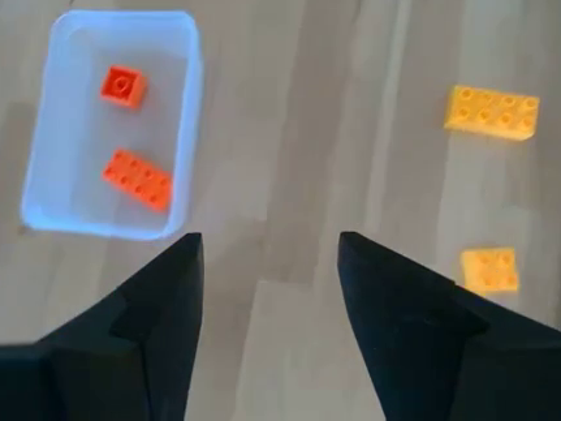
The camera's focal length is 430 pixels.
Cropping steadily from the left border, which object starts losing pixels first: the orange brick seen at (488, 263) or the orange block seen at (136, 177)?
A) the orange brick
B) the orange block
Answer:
B
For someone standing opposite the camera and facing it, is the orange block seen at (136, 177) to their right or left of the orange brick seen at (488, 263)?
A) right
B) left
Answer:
A
